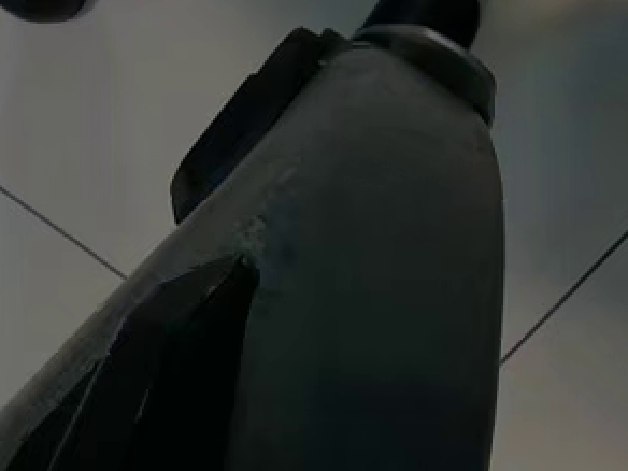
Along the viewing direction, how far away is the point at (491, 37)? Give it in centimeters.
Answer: Roughly 56cm from the viewpoint.
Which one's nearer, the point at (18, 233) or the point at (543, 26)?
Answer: Pretty sure it's the point at (543, 26).
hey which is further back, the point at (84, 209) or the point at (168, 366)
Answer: The point at (84, 209).
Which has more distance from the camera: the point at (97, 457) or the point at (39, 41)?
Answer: The point at (39, 41), I'd say.
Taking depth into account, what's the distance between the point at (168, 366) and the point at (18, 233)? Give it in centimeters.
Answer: roughly 64cm
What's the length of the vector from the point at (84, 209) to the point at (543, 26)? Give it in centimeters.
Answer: About 36cm, straight-line.
